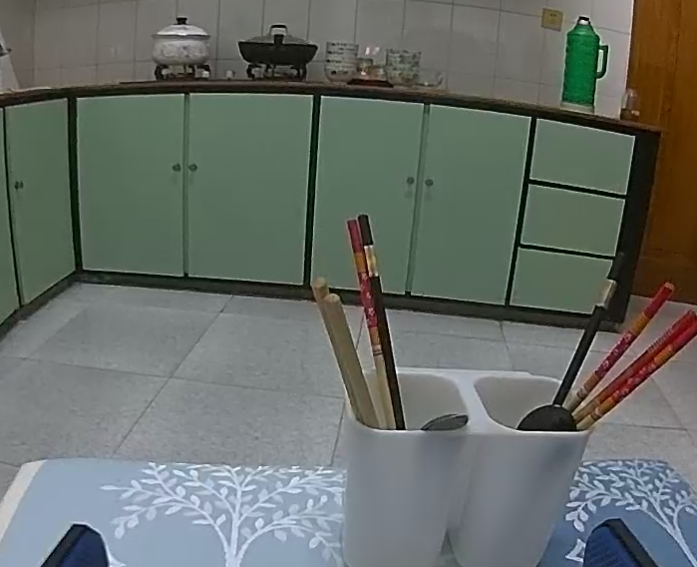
- Which is at less depth: the spot at pixel (504, 191) or the spot at pixel (216, 77)?
= spot at pixel (504, 191)
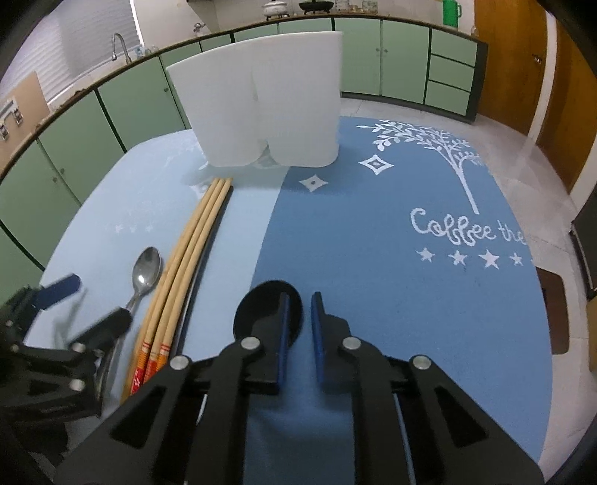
- Which is at less depth: the spot at pixel (234, 195) or the spot at pixel (378, 292)?
= spot at pixel (378, 292)
